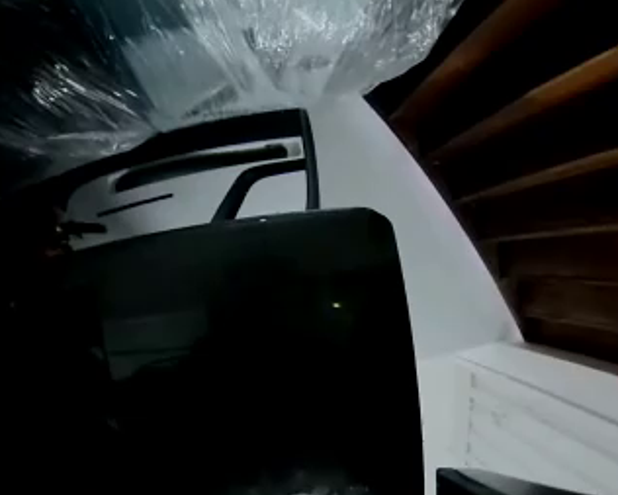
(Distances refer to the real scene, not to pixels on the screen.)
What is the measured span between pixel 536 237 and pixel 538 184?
9.60 inches

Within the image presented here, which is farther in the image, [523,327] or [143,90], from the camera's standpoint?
[523,327]

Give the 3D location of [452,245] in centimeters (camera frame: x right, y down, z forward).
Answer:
(81.0, -3.8, 161.9)

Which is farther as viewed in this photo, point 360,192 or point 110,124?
point 360,192

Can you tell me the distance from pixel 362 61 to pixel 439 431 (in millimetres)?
3229

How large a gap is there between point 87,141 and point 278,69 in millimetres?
309

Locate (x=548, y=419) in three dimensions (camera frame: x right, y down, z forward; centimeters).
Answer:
(165.4, 103.9, 144.7)

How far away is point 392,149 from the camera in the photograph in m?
1.597

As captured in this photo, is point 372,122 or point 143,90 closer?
point 143,90

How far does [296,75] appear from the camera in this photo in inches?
16.58

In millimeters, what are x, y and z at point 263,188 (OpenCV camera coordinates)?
(-140, -184, 936)

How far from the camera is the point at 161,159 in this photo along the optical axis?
839mm

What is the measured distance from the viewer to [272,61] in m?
0.378

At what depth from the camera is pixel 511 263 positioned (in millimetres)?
1535

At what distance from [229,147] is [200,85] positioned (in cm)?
51.1

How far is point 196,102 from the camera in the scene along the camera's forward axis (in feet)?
1.461

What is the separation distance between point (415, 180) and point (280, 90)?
1.303 metres

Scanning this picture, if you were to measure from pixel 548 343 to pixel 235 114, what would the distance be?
6.754 ft

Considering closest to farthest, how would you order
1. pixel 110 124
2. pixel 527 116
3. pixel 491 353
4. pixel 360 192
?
pixel 110 124
pixel 527 116
pixel 360 192
pixel 491 353

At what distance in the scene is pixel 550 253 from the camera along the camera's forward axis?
4.181ft

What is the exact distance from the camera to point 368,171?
1573 mm

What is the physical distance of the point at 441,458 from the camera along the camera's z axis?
2392 mm

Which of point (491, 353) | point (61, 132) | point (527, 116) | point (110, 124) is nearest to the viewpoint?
point (61, 132)
